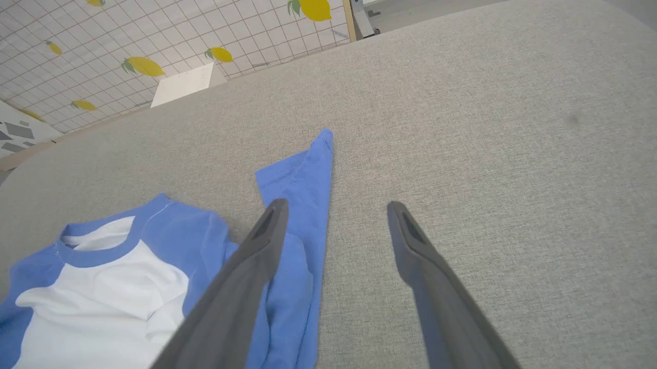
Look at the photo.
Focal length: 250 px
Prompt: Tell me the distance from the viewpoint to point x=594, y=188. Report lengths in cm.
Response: 19.2

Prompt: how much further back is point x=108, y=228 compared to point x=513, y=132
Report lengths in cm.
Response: 4.6

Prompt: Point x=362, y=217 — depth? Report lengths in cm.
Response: 21.9

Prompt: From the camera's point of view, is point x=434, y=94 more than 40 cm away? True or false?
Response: false

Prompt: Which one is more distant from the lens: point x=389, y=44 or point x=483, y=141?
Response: point x=389, y=44

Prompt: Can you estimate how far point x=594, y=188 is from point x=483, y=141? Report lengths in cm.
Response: 8.9

